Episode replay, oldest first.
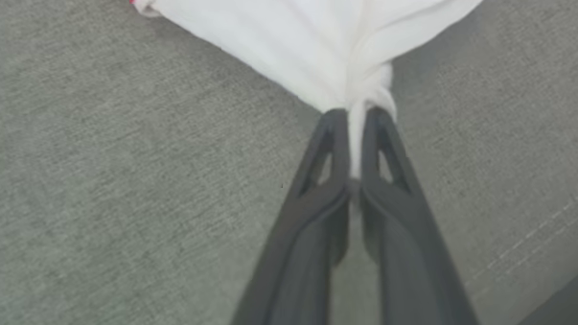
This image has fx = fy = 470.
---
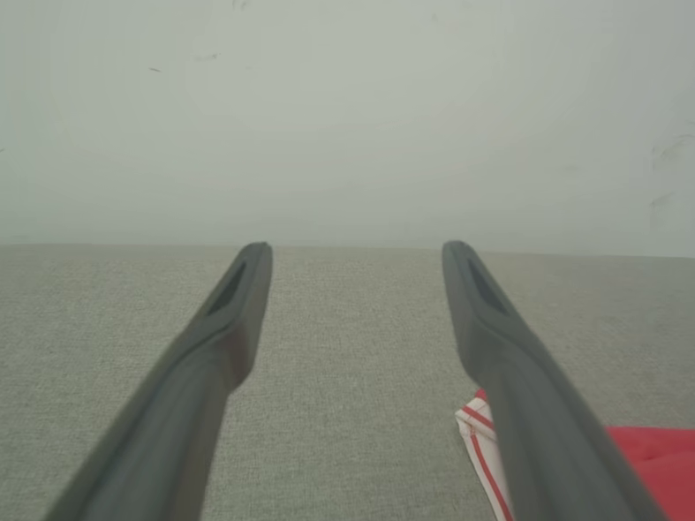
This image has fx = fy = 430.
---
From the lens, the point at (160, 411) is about 7cm away.
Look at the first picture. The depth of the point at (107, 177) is 17cm.
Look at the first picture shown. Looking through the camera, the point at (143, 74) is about 17cm away.
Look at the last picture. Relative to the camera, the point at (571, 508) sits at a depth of 6cm.
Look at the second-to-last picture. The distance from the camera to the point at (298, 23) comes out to 15cm.
